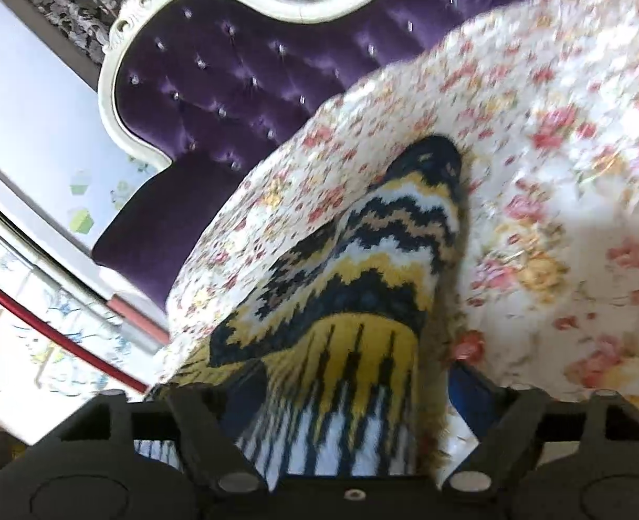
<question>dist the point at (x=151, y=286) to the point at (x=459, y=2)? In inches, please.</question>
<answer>29.7 in</answer>
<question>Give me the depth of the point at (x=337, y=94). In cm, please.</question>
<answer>72.6 cm</answer>
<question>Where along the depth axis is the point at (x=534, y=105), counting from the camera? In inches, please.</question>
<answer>10.0 in</answer>
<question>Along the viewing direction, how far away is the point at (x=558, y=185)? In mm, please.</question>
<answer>188 mm</answer>
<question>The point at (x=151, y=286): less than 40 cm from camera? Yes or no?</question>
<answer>no</answer>
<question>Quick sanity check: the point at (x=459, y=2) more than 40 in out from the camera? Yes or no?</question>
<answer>no</answer>
